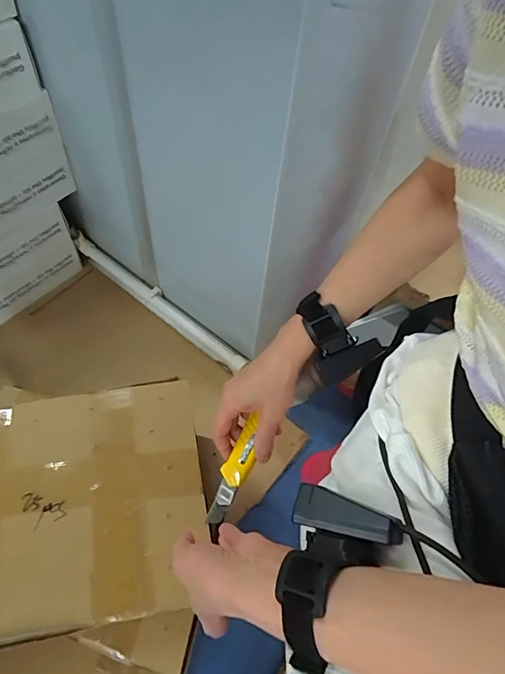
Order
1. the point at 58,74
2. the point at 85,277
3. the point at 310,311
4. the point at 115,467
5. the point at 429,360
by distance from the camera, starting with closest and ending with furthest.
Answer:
1. the point at 429,360
2. the point at 310,311
3. the point at 115,467
4. the point at 58,74
5. the point at 85,277

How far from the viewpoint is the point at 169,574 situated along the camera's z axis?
0.441 metres

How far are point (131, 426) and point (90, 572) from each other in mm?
161

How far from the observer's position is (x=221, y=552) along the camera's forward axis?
33.0 centimetres

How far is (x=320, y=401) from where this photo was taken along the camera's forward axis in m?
0.770

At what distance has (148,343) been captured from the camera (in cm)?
86.8

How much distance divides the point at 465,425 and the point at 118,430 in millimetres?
377

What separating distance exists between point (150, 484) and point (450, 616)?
335mm

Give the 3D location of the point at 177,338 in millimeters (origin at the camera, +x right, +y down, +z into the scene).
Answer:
(-161, 1, 869)

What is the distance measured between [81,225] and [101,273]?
119 mm

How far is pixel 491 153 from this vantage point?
20.2 cm

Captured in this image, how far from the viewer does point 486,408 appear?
303 millimetres

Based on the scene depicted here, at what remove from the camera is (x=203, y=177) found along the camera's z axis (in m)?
0.750

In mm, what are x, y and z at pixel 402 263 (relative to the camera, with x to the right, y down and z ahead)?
(142, -72, 422)

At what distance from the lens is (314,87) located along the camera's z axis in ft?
1.203

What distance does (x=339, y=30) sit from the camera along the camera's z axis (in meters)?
0.330

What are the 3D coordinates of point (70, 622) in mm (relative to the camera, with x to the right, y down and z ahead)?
(-181, 279, 409)

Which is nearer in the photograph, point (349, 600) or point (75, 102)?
point (349, 600)

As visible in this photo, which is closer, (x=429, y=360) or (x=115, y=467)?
(x=429, y=360)

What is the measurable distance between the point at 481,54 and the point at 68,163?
2.530 ft

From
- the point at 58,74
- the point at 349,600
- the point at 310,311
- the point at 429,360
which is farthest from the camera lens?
the point at 58,74

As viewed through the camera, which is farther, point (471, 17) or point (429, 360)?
point (429, 360)
